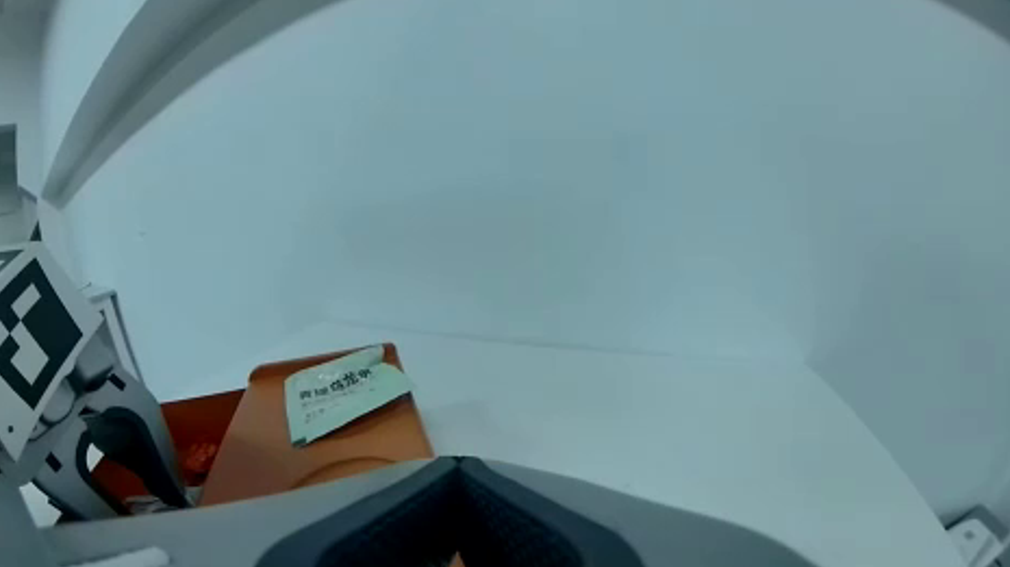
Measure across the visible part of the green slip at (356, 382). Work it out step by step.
Physical span ≈ 8.8 cm
Opposite edges: (287, 415), (395, 365)
Span in the image = √((395 - 287)² + (415 - 365)²) = 119 px
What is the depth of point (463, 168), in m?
0.43
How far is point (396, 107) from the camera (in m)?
0.44
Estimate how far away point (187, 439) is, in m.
0.25
